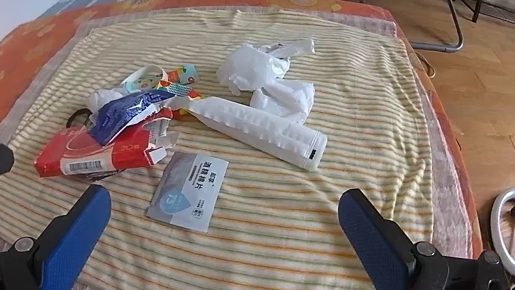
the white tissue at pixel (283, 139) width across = 3.6 cm
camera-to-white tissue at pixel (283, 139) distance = 26.7 cm
